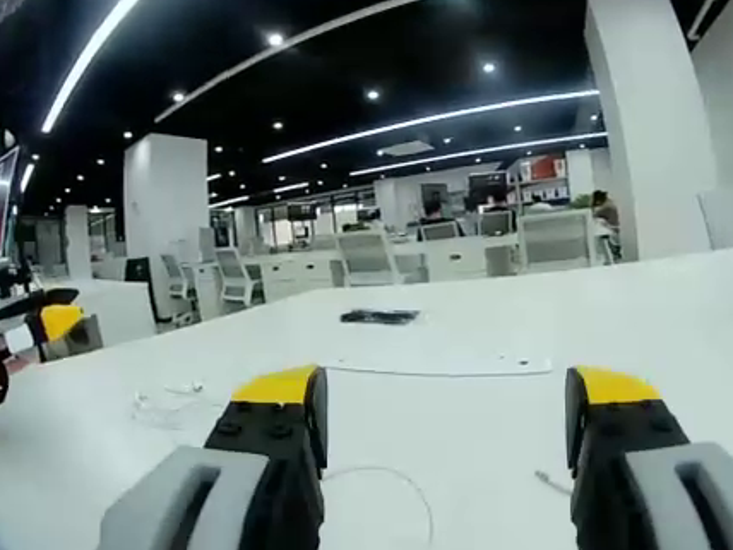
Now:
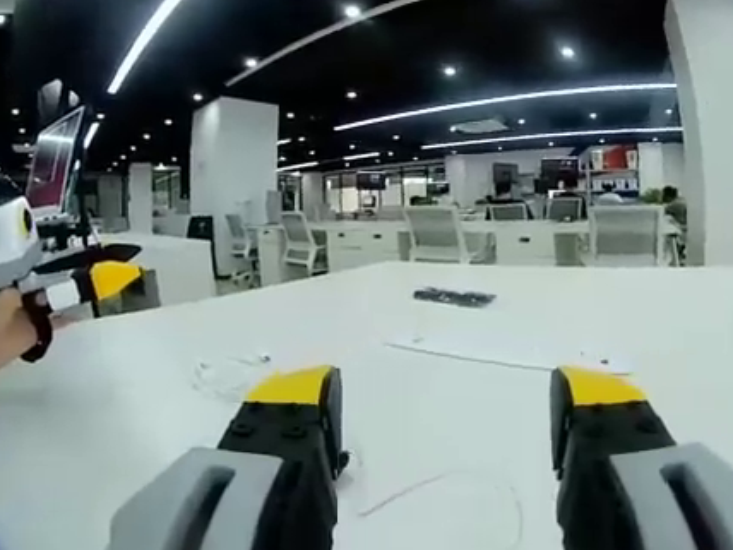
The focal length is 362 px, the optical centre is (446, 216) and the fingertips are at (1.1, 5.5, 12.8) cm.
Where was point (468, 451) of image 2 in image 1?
[391, 456]
